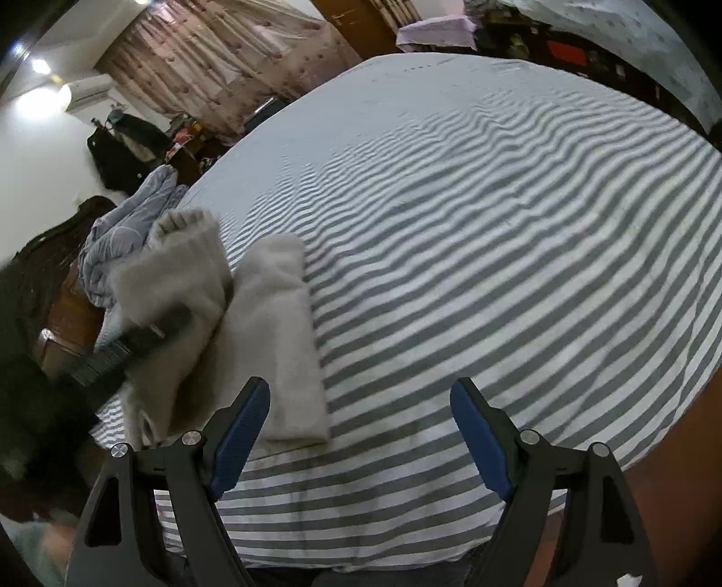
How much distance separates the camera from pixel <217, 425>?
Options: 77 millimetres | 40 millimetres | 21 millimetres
77 millimetres
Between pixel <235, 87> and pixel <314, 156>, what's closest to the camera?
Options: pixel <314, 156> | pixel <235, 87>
pixel <314, 156>
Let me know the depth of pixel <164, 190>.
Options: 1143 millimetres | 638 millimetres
1143 millimetres
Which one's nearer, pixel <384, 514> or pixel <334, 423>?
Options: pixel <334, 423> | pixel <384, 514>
pixel <384, 514>
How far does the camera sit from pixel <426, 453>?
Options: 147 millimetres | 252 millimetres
147 millimetres
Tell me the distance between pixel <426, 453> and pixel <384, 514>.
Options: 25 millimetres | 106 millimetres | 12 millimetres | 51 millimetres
51 millimetres
